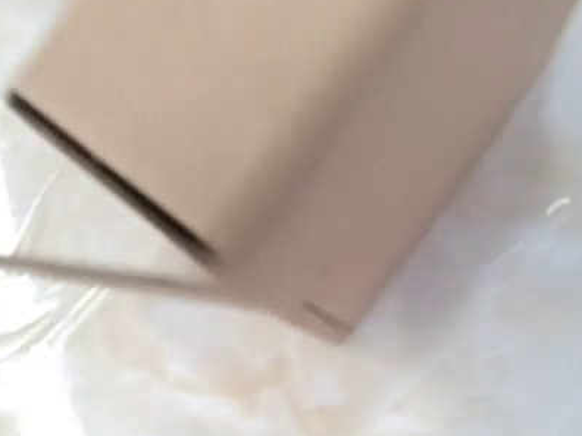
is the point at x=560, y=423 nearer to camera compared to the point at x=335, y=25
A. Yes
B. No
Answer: B
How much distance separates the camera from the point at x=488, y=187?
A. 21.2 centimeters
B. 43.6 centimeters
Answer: A
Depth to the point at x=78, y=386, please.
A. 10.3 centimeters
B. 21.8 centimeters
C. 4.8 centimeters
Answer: B
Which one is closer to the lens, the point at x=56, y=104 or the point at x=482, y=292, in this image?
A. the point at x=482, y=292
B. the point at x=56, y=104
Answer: B
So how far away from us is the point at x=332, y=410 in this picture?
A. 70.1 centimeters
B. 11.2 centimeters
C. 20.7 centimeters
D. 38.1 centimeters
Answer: C
